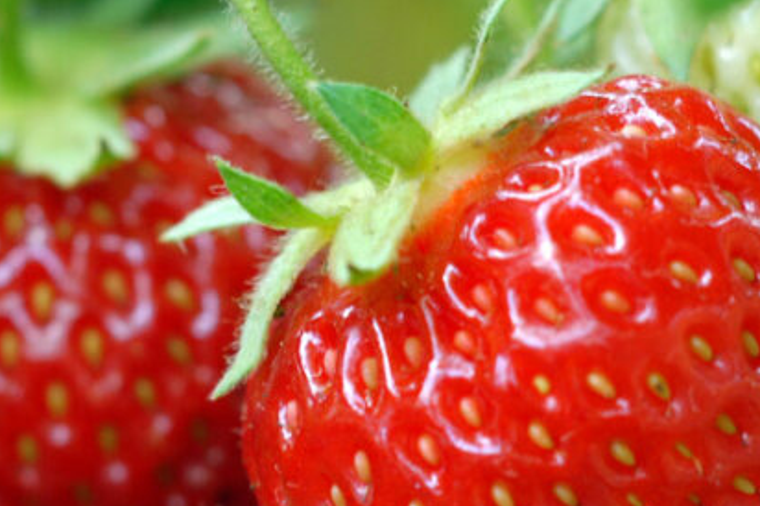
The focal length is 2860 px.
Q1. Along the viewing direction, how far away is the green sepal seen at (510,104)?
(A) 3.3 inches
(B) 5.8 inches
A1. B

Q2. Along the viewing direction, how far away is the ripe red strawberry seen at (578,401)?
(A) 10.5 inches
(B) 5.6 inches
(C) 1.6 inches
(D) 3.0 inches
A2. B

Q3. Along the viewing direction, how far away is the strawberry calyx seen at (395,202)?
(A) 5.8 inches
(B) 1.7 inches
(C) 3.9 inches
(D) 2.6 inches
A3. A

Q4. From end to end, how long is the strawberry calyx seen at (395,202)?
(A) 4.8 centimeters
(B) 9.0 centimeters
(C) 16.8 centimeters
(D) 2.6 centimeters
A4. D

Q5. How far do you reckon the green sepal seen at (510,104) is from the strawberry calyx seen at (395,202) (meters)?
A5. 0.008 meters

